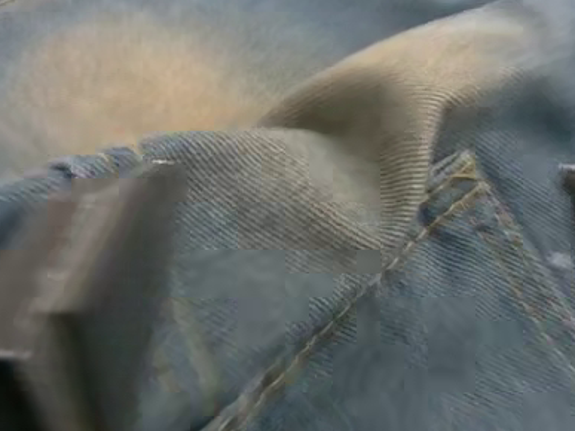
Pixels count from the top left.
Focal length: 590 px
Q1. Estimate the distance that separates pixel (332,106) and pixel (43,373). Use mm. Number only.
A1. 91

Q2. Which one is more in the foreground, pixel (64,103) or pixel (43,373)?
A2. pixel (43,373)

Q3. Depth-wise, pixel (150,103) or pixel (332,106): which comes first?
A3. pixel (332,106)

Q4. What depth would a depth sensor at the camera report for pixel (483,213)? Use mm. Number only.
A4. 132

